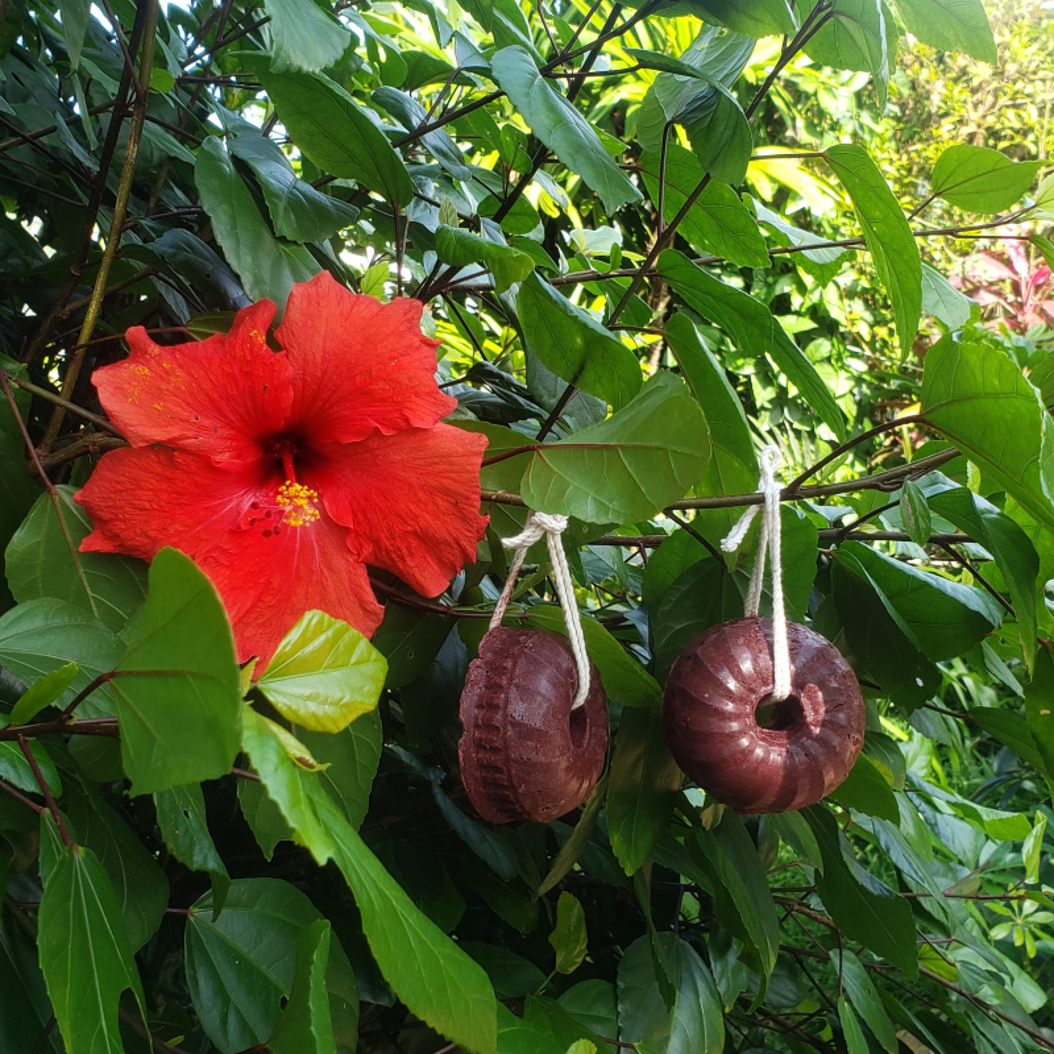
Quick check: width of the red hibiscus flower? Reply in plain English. 13.6cm
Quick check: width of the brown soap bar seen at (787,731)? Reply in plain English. 6.8cm
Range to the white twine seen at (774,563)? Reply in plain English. Somewhere near 45.3cm.
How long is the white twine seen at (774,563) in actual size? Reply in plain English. Around 9.0cm long.
